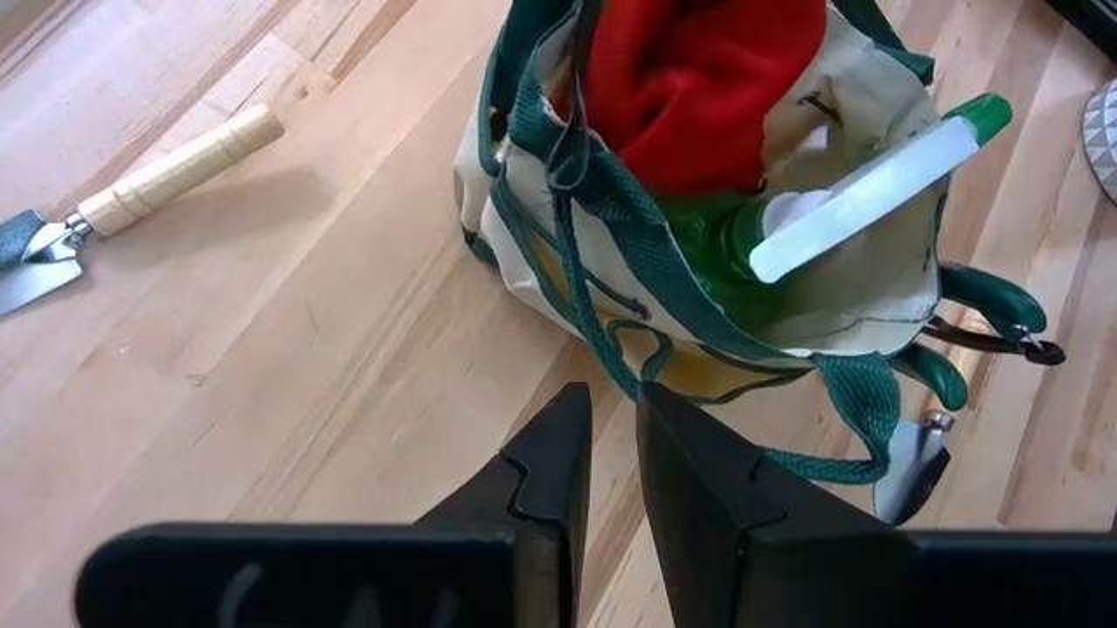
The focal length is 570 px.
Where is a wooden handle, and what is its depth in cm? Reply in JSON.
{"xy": [142, 192], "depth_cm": 25.0}
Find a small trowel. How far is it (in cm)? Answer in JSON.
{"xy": [41, 245], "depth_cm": 24.4}
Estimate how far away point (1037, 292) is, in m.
0.423
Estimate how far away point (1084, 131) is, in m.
0.466
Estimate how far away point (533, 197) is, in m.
0.191
